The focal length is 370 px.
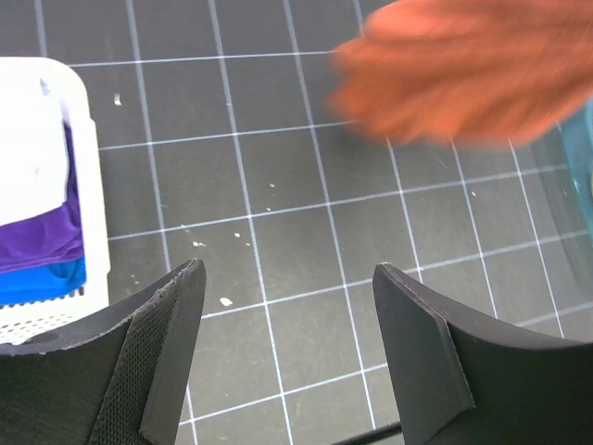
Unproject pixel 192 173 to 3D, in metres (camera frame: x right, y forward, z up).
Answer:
(-0.129, 0.445, 0.062)

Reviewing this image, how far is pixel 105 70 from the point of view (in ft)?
1.447

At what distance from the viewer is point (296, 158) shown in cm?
47.9

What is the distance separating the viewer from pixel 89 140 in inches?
12.83

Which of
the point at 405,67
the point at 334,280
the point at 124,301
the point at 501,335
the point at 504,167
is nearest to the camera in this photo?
the point at 501,335

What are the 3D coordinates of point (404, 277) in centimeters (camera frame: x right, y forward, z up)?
(3.6, 12.1, -1.8)

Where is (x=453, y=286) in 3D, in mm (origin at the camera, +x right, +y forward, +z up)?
(217, 503, -85)

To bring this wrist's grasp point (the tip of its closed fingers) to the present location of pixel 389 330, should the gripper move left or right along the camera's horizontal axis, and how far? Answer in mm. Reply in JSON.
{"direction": "right", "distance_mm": 35}

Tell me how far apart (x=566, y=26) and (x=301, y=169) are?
0.978 feet

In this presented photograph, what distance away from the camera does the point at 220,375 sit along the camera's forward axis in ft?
1.367

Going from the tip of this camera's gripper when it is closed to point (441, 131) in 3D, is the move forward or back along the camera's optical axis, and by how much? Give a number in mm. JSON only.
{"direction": "forward", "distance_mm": 167}

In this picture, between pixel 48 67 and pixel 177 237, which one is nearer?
pixel 48 67

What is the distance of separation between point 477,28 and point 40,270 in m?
0.460

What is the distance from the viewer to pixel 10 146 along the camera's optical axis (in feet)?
1.012

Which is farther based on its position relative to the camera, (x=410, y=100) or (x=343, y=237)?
(x=343, y=237)

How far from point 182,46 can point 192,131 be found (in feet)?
0.380

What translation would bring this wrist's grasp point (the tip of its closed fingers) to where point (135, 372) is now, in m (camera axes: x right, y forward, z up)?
(-0.034, -0.066, -0.016)

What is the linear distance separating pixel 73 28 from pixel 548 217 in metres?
0.712

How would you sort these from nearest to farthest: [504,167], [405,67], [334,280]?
[405,67]
[334,280]
[504,167]

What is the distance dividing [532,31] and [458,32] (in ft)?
0.173

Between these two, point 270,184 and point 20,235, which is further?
point 270,184

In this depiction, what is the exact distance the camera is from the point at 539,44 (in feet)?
0.850

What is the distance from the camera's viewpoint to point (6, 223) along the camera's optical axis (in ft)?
1.140

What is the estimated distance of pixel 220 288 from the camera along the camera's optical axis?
1.416ft

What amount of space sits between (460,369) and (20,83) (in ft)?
1.281

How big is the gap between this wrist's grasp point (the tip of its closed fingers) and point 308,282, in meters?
0.313

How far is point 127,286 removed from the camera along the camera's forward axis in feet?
1.341
